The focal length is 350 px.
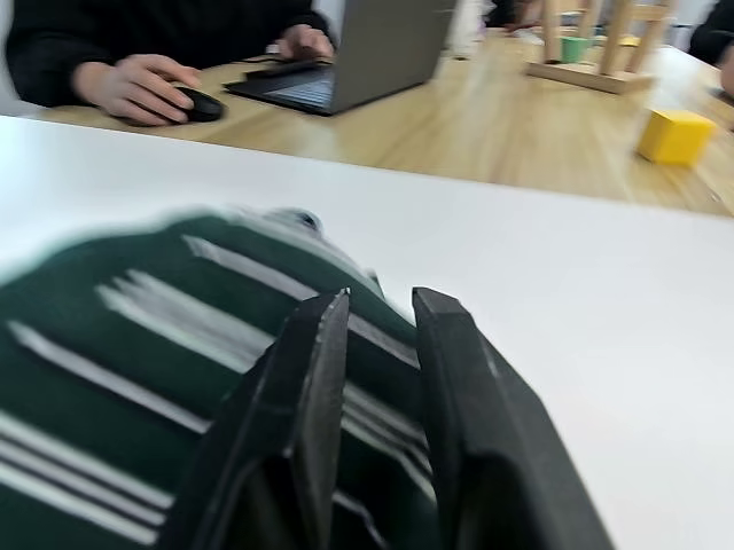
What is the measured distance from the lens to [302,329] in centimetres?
7.2

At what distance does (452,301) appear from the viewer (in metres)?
0.081

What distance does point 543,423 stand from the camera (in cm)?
5.9

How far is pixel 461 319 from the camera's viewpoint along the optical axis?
72 millimetres
